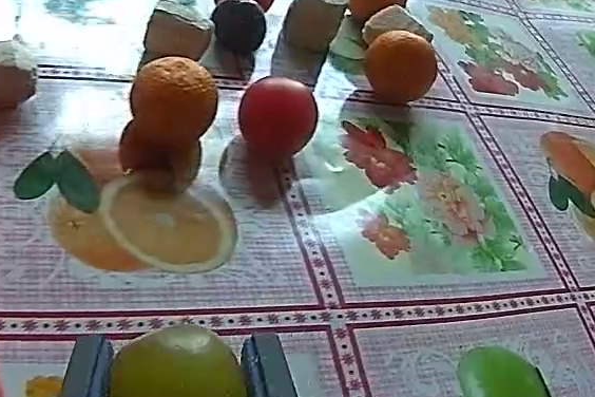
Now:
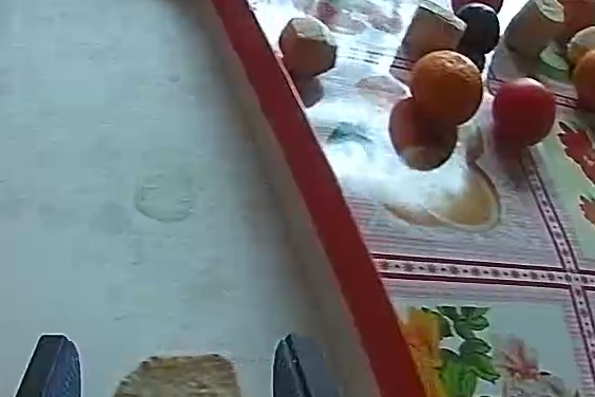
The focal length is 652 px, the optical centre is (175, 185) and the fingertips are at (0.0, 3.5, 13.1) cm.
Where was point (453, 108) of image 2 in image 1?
[180, 123]
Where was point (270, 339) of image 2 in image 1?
out of view
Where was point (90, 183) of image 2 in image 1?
out of view
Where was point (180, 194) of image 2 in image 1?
out of view
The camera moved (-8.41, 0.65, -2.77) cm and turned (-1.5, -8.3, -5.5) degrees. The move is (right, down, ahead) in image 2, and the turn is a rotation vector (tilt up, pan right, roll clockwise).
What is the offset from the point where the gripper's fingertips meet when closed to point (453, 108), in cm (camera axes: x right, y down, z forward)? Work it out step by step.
In image 1: (180, 123)
Lens distortion: too large to triangulate
Depth by eye ≈ 26.3 cm
Right of the camera ≈ 12.1 cm
Down from the camera ≈ -3.4 cm
Offset = (right, down, depth) - fingertips = (12.1, -3.4, 26.3) - (0.0, 3.5, 13.1) = (12.1, -6.9, 13.2) cm
Would closing now pinch that exact spot? no
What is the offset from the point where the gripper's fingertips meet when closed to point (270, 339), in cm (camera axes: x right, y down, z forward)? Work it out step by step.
In image 1: out of view, so can't triangulate
Depth by eye ≈ 19.2 cm
Right of the camera = (x - centre x) · depth / focal length = (270 - 175) · 19.2 / 652 = 2.8 cm
Down from the camera = (y - centre y) · depth / focal length = (339 - 185) · 19.2 / 652 = 4.5 cm
Offset = (right, down, depth) - fingertips = (2.8, 4.5, 19.2) - (0.0, 3.5, 13.1) = (2.8, 1.0, 6.1) cm
Would closing now pinch that exact spot? no
